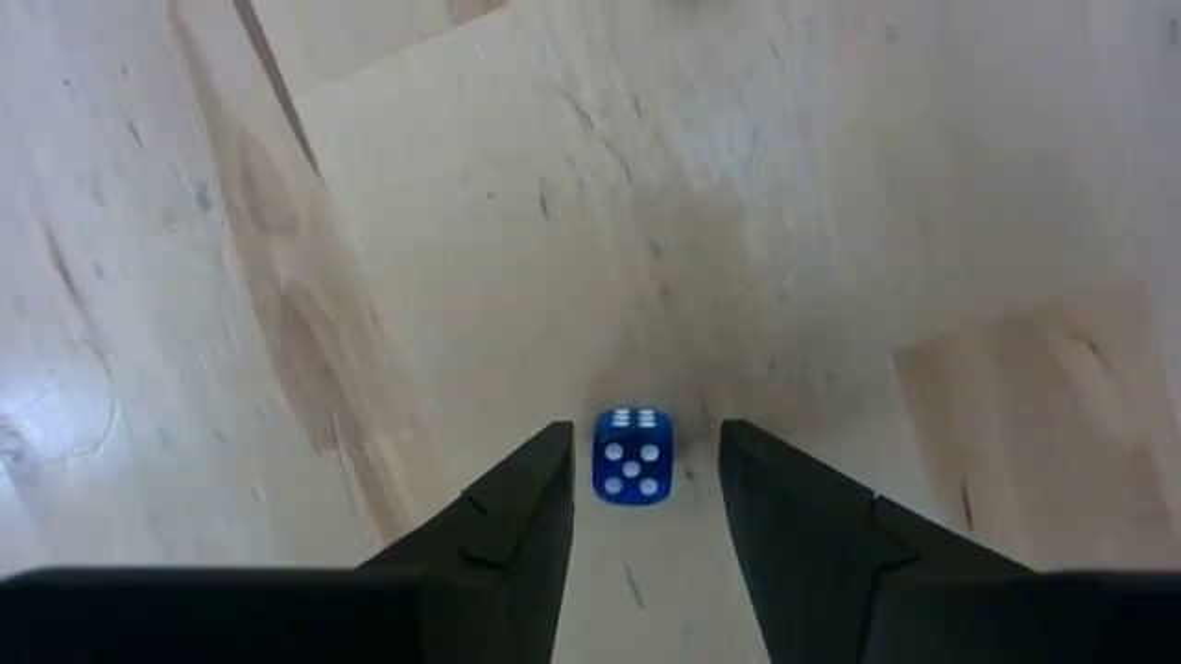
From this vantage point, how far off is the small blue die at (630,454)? 0.106m
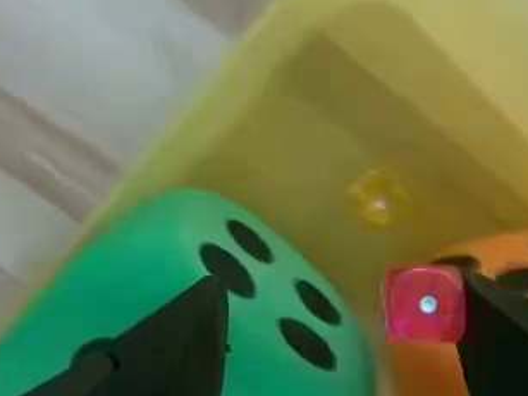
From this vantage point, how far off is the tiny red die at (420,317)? 0.103m
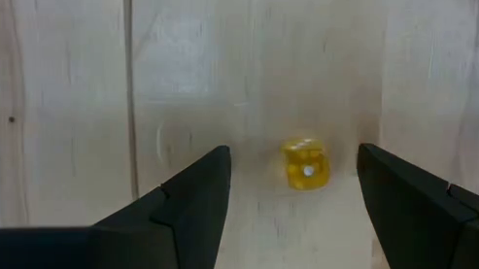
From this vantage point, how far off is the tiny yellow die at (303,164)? 0.110m
